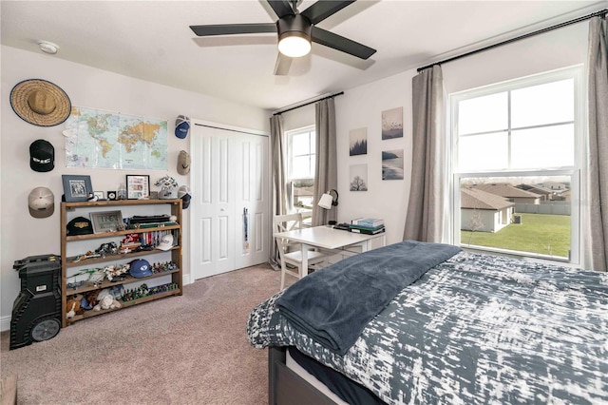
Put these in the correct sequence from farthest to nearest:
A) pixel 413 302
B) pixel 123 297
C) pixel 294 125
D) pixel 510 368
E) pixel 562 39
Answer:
pixel 294 125, pixel 123 297, pixel 562 39, pixel 413 302, pixel 510 368

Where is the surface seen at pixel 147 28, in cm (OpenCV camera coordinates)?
(-123, -136, 206)

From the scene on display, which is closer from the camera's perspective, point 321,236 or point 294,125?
point 321,236

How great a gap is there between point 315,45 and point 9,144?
9.38 ft

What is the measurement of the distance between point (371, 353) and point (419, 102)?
2453mm

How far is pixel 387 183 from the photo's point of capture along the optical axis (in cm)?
297

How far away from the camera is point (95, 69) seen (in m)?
2.73

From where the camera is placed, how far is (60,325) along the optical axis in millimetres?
2268

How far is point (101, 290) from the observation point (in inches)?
106

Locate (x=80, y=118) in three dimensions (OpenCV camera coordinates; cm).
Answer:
(-226, -85, 265)

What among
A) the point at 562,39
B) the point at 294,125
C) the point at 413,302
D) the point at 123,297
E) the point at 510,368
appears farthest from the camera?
the point at 294,125

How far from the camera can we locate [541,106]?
2131 millimetres

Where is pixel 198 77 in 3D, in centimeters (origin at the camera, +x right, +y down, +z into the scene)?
(-121, -142, 298)

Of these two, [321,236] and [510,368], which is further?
[321,236]

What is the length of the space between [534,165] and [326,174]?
6.79 feet

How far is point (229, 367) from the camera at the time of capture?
5.98ft

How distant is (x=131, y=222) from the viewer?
110 inches

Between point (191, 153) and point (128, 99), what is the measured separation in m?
0.87

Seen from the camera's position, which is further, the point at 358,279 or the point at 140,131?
the point at 140,131

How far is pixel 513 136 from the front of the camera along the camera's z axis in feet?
7.38

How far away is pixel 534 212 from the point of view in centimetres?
218

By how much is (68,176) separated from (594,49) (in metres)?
4.35

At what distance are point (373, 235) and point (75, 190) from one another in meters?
2.96
